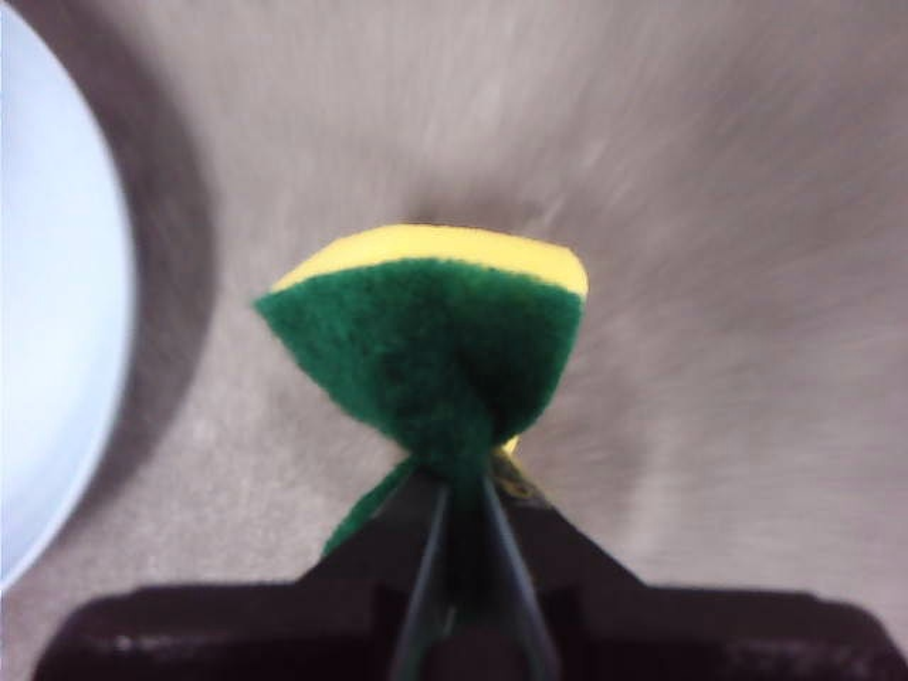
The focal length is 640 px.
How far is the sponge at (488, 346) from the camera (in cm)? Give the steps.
True size ≈ 5.7 cm
Opposite edges: (329, 395), (579, 319)
Apparent size = √((579 − 329)² + (395 − 319)²) = 261 px
Depth = focal length × true size ÷ apparent size = 640 × 5.7 ÷ 261 = 14.0 cm
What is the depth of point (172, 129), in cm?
18.2
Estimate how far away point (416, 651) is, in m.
0.080
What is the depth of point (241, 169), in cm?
18.2
